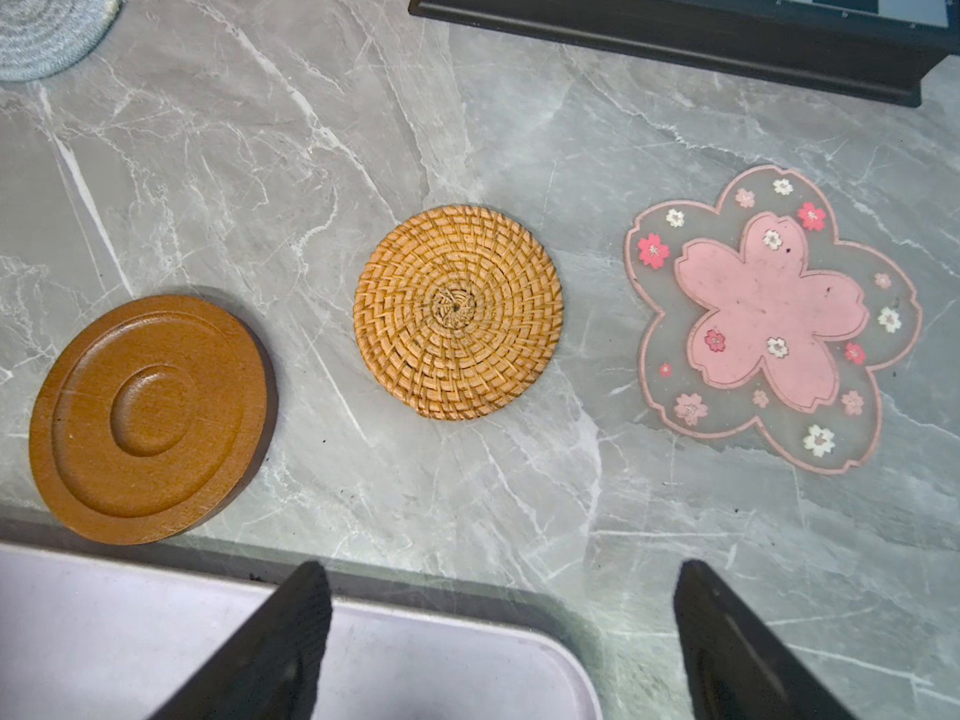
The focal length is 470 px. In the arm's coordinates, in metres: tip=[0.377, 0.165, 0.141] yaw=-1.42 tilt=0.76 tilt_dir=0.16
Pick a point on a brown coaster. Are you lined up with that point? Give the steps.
Brown coaster: pixel (155, 410)
Spot straight below the gripper: (506, 524)
Error right in the image ~ -0.174 m
Error up in the image ~ 0.048 m
Image right, in the arm's axes = (cos(yaw), sin(yaw)) = (cos(-1.42), sin(-1.42)) = (0.150, -0.989)
Image up, in the arm's axes = (-sin(yaw), cos(yaw)) = (0.989, 0.150)
Move = error right * image right + error up * image up = -0.174 * (0.150, -0.989) + 0.048 * (0.989, 0.150) = (0.021, 0.179) m
Target = tip + move = (0.377, 0.165) + (0.021, 0.179) = (0.398, 0.344) m
Length of the move = sqrt(0.021**2 + 0.179**2) = 0.180 m
Lined up (within 0.02 m)? 0.180 >= 0.02, so no
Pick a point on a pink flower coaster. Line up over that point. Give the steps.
Pink flower coaster: pixel (786, 309)
Spot straight below the gripper: (506, 524)
Error right in the image ~ 0.148 m
Error up in the image ~ 0.101 m
Image right, in the arm's axes = (cos(yaw), sin(yaw)) = (cos(-1.42), sin(-1.42)) = (0.150, -0.989)
Image up, in the arm's axes = (-sin(yaw), cos(yaw)) = (0.989, 0.150)
Move = error right * image right + error up * image up = 0.148 * (0.150, -0.989) + 0.101 * (0.989, 0.150) = (0.122, -0.131) m
Target = tip + move = (0.377, 0.165) + (0.122, -0.131) = (0.499, 0.034) m
Length of the move = sqrt(0.122**2 + (-0.131)**2) = 0.179 m
Lined up to begin with (within 0.02 m)? 0.179 >= 0.02, so no
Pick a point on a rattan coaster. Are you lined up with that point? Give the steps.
Rattan coaster: pixel (459, 292)
Spot straight below the gripper: (506, 524)
Error right in the image ~ -0.025 m
Error up in the image ~ 0.106 m
Image right, in the arm's axes = (cos(yaw), sin(yaw)) = (cos(-1.42), sin(-1.42)) = (0.150, -0.989)
Image up, in the arm's axes = (-sin(yaw), cos(yaw)) = (0.989, 0.150)
Move = error right * image right + error up * image up = -0.025 * (0.150, -0.989) + 0.106 * (0.989, 0.150) = (0.101, 0.041) m
Target = tip + move = (0.377, 0.165) + (0.101, 0.041) = (0.478, 0.206) m
Length of the move = sqrt(0.101**2 + 0.041**2) = 0.109 m
Lined up (within 0.02 m)? 0.109 >= 0.02, so no
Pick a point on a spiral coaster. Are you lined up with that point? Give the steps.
Spiral coaster: pixel (30, 10)
Spot straight below the gripper: (506, 524)
Error right in the image ~ -0.296 m
Error up in the image ~ 0.273 m
Image right, in the arm's axes = (cos(yaw), sin(yaw)) = (cos(-1.42), sin(-1.42)) = (0.150, -0.989)
Image up, in the arm's axes = (-sin(yaw), cos(yaw)) = (0.989, 0.150)
Move = error right * image right + error up * image up = -0.296 * (0.150, -0.989) + 0.273 * (0.989, 0.150) = (0.226, 0.334) m
Target = tip + move = (0.377, 0.165) + (0.226, 0.334) = (0.603, 0.499) m
Length of the move = sqrt(0.226**2 + 0.334**2) = 0.403 m
Lined up (within 0.02 m)? 0.403 >= 0.02, so no
